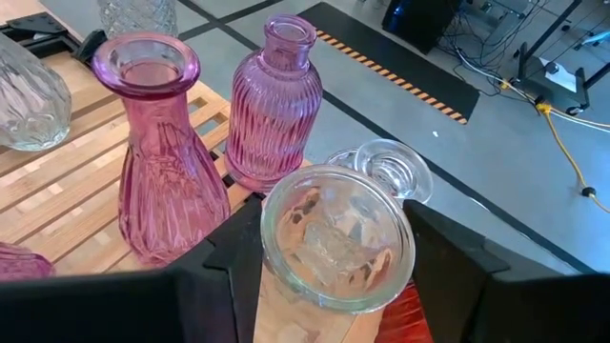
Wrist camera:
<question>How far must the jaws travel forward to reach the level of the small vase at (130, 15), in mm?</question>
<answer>Approximately 164 mm</answer>
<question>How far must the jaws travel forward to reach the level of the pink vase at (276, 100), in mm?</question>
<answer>Approximately 106 mm</answer>
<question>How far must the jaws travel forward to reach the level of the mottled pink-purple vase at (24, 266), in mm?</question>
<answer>Approximately 29 mm</answer>
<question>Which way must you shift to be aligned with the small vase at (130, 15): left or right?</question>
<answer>Left</answer>
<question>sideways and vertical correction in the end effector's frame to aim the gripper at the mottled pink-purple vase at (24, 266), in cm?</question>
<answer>Left 14.8 cm / down 4.1 cm</answer>
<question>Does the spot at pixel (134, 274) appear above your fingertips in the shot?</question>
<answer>No</answer>
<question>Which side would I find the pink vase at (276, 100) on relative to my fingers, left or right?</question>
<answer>Left</answer>
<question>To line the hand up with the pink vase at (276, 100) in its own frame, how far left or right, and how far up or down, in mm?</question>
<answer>Left 28 mm / up 29 mm</answer>
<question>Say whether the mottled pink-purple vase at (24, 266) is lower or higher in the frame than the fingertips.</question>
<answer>Lower</answer>
